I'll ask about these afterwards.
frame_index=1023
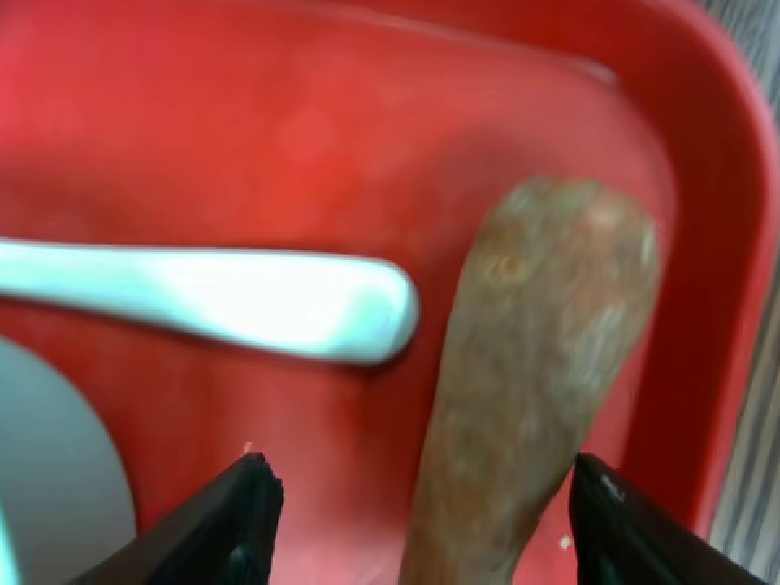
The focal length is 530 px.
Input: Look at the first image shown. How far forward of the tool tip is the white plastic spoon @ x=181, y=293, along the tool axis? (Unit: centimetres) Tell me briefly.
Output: Approx. 3.6 cm.
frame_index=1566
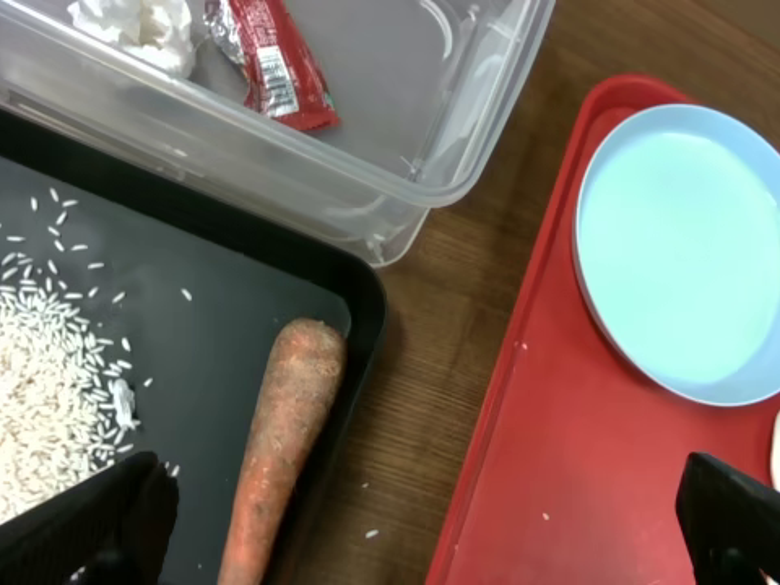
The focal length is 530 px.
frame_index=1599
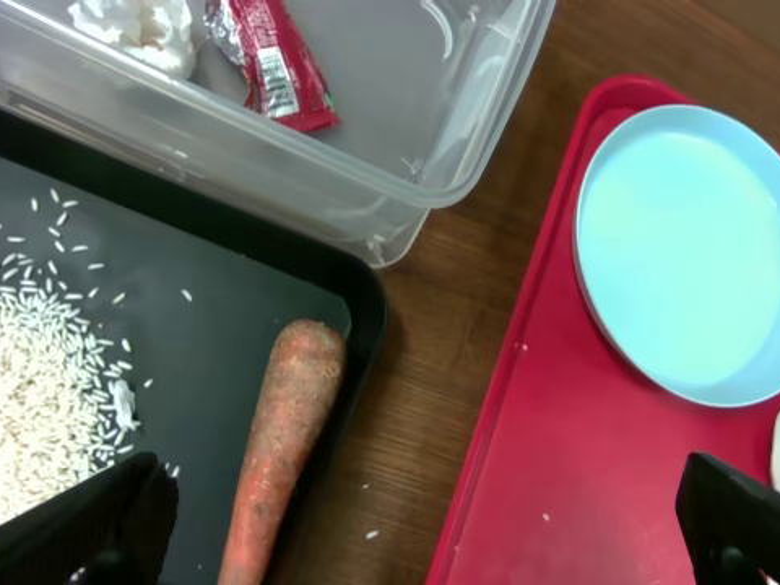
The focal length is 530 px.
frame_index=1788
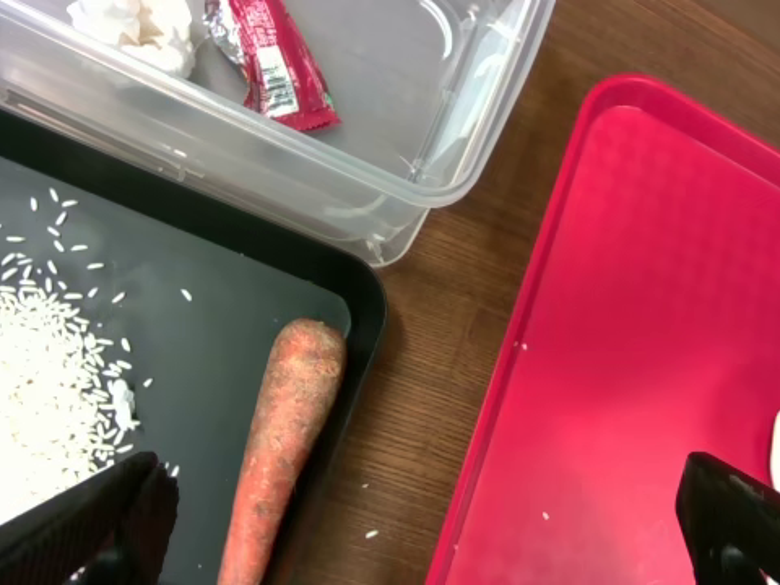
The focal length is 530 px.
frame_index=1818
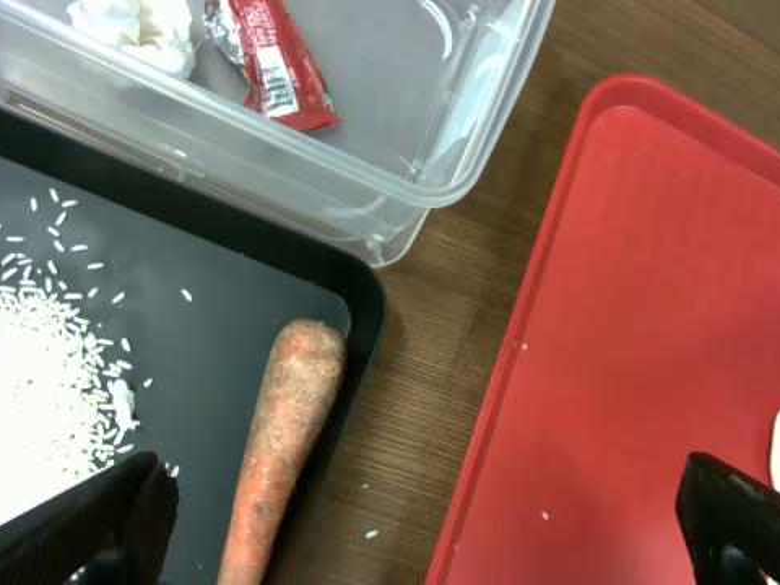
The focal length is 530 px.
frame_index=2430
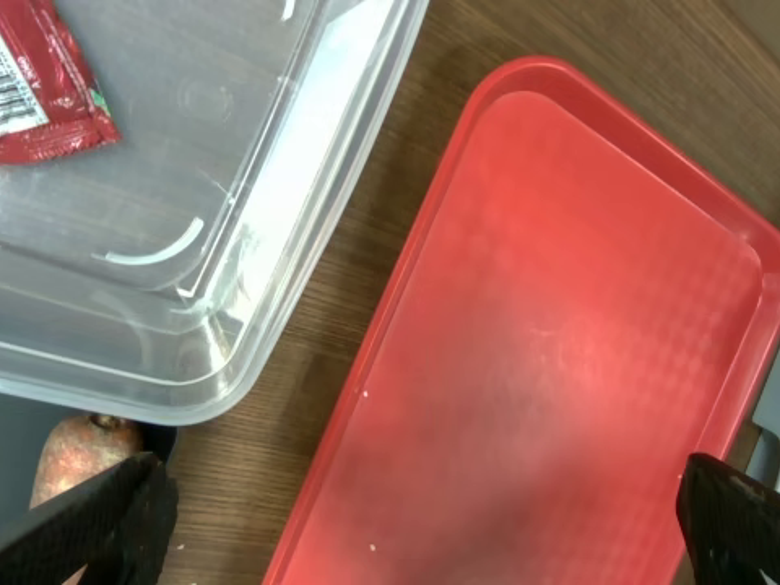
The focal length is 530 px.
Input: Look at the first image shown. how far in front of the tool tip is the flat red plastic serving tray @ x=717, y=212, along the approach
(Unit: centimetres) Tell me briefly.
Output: Approximately 3.2 cm.
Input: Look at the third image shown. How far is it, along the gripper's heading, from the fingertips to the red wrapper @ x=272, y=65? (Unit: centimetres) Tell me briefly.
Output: Estimated 22.1 cm.
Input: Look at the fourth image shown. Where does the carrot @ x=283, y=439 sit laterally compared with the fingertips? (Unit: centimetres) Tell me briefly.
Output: Around 6.0 cm left.
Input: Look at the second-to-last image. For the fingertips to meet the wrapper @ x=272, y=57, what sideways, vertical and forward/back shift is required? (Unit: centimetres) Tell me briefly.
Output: It needs 7.8 cm left, 6.2 cm up and 22.3 cm forward.
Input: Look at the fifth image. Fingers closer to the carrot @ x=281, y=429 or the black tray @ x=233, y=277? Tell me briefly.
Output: the carrot
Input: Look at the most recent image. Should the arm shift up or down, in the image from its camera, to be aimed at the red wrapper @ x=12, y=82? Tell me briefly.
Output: Camera frame says up.
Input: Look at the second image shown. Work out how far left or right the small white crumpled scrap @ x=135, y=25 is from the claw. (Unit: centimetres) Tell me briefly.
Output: 13.6 cm left or so.
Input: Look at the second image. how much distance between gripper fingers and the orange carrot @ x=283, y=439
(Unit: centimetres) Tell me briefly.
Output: Estimated at 14.6 cm.
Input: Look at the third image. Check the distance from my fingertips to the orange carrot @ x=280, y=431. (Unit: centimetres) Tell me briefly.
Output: That's about 14.7 cm.
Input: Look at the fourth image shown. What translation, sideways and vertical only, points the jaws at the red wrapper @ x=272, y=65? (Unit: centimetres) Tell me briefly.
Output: The offset is 7.8 cm left and 5.8 cm up.
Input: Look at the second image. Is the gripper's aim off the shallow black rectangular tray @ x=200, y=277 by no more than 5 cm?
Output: No.
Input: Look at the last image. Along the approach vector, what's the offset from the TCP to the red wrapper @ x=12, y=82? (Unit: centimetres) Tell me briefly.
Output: Something like 11.9 cm.
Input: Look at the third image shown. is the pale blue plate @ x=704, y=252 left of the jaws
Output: No.
